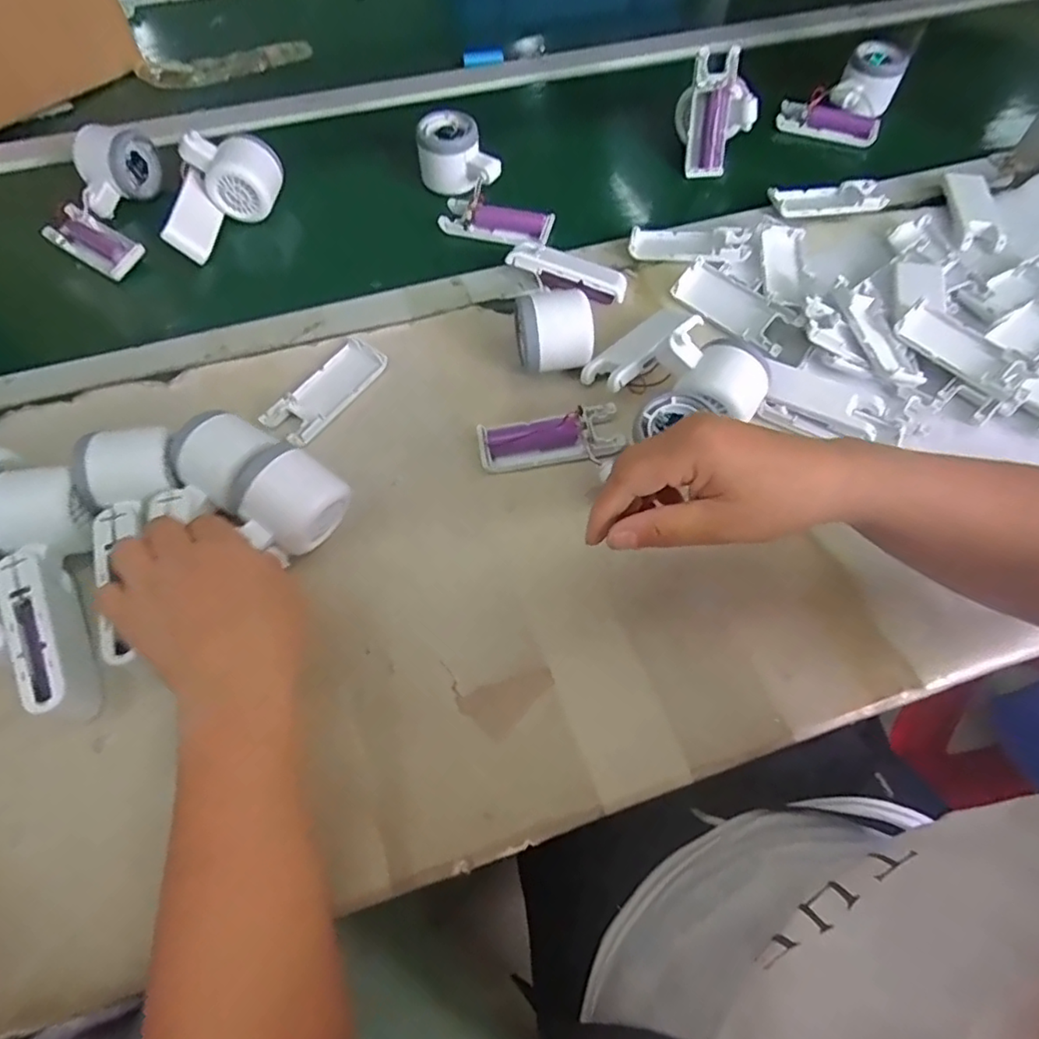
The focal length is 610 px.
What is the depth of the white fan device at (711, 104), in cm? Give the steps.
Edges: (707, 47), (714, 177)
Physical size ≈ 13.1 cm
Size in pixels = √((714 - 707)² + (177 - 47)²) = 130 px
Distance = focal length × physical size / size in pixels = 610 × 13.1 / 130 = 61.5 cm
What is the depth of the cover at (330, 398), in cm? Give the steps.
Edges: (271, 429), (370, 345)
Physical size ≈ 10.2 cm
Size in pixels = √((370 - 271)² + (429 - 345)²) = 130 px
Distance = focal length × physical size / size in pixels = 610 × 10.2 / 130 = 47.9 cm
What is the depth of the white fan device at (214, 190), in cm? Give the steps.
Edges: (197, 131), (197, 264)
Physical size ≈ 12.1 cm
Size in pixels = 264 - 131 = 133 px
Distance = focal length × physical size / size in pixels = 610 × 12.1 / 133 = 55.5 cm
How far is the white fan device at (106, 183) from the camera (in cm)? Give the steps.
Edges: (135, 130), (88, 267)
Physical size ≈ 13.3 cm
Size in pixels = √((135 - 88)² + (267 - 130)²) = 145 px
Distance = focal length × physical size / size in pixels = 610 × 13.3 / 145 = 56.0 cm
